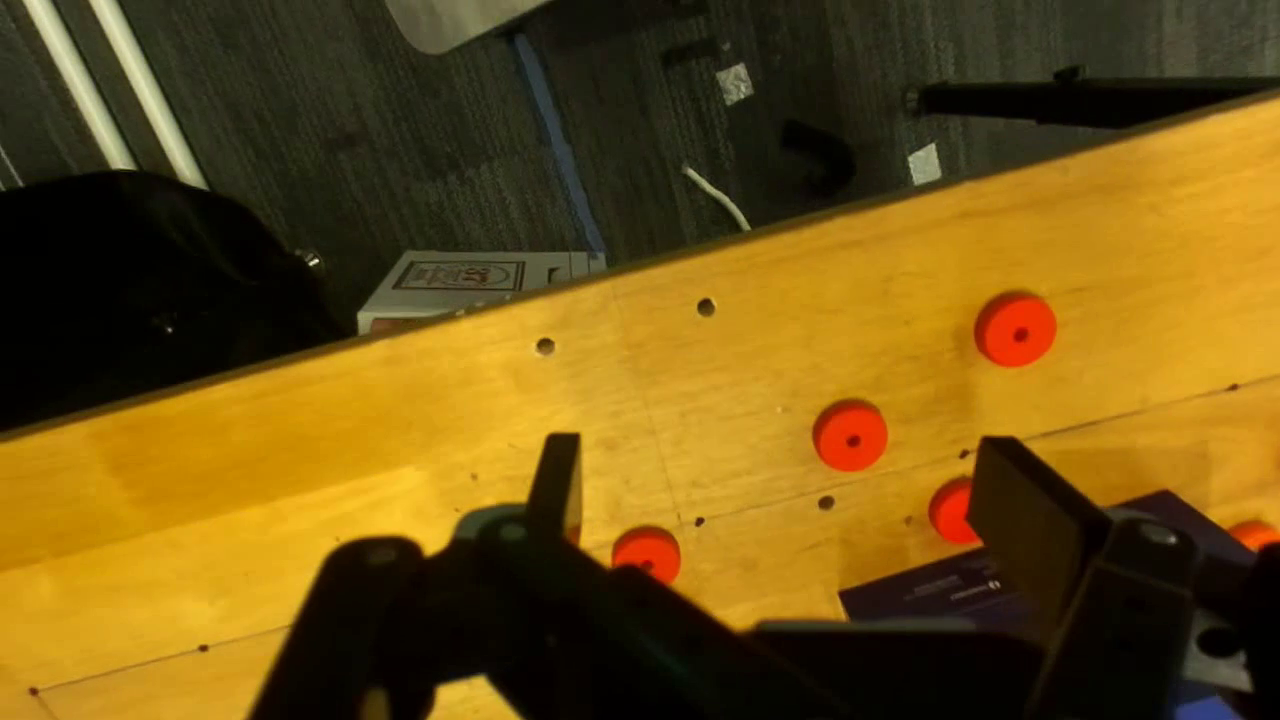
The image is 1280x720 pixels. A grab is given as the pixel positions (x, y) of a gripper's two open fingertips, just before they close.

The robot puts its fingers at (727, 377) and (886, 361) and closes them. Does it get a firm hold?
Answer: No

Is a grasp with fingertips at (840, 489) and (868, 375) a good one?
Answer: Yes

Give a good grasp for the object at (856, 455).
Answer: [[799, 462], [898, 402]]

